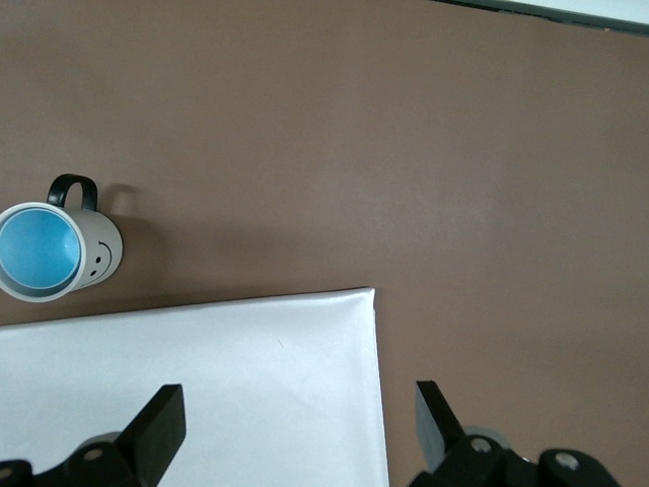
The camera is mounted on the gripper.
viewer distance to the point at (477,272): 46.9 centimeters
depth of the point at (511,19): 45.6 centimeters
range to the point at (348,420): 46.7 centimeters
